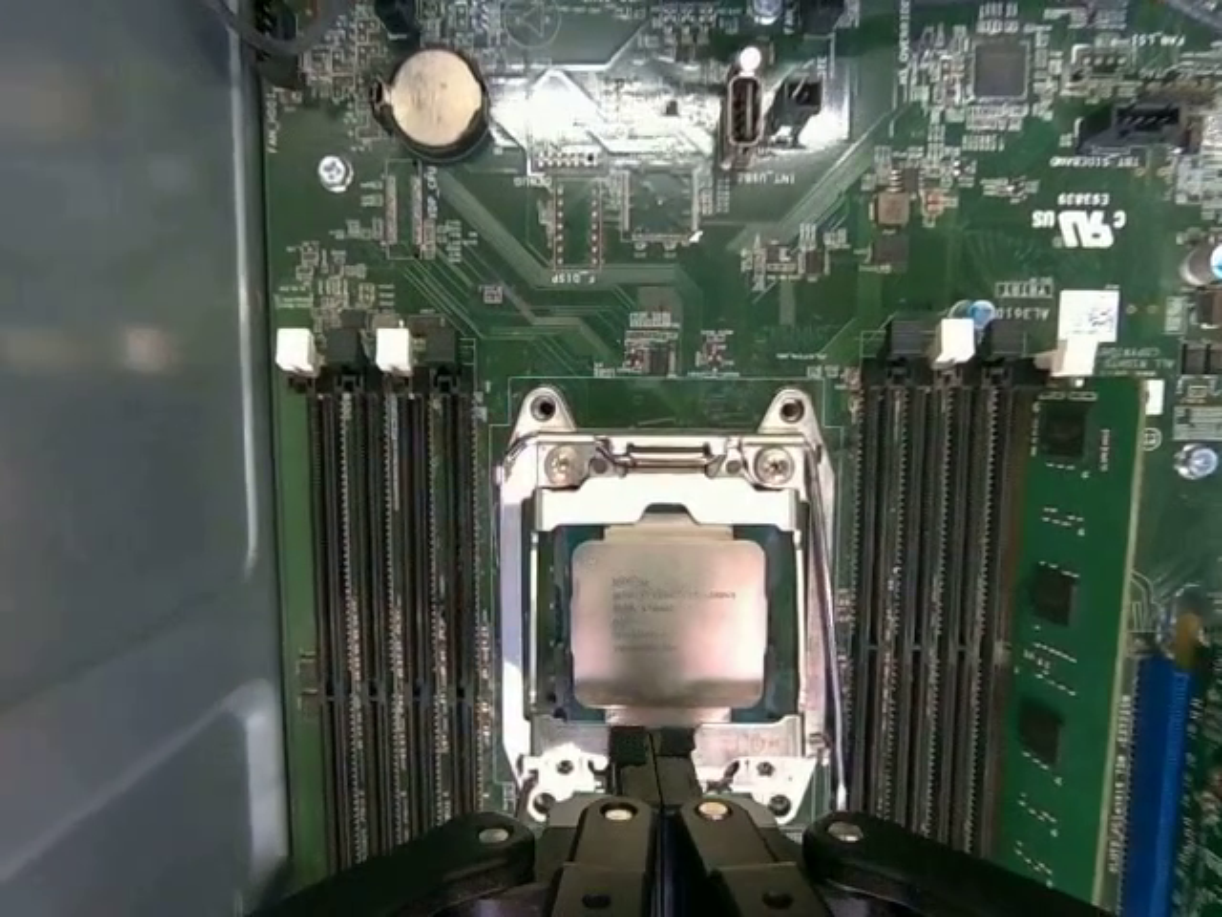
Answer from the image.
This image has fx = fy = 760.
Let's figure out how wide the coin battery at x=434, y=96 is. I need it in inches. I'd put it at 1.0 inches.
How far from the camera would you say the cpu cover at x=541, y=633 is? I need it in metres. Its depth is about 0.176 metres.
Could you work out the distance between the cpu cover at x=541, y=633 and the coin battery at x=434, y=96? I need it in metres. Looks like 0.120 metres.
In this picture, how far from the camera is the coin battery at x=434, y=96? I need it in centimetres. Roughly 16.0 centimetres.
